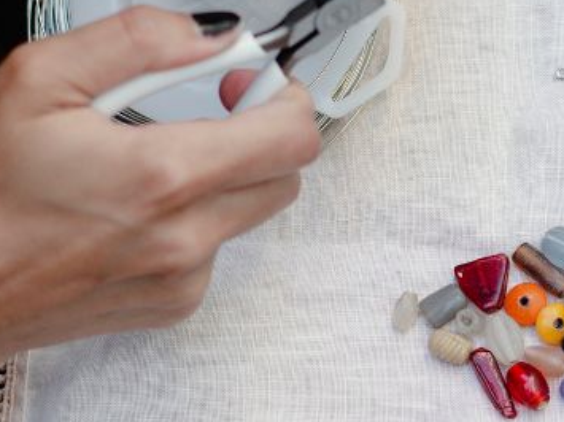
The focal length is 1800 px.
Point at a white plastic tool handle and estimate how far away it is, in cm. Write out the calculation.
Location: (199, 70)
Opposite edges: (94, 99), (277, 64)
Apparent span = sqrt((277 - 94)**2 + (99 - 64)**2) = 186 px
Physical span ~ 5.0 cm
Depth = focal length * physical span / apparent span = 1800 * 5.0 / 186 = 48.4 cm
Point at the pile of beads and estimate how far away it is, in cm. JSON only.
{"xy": [521, 306], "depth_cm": 58.1}
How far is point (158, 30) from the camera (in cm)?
47.9
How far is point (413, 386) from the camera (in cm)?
58.0
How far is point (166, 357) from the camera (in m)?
0.584
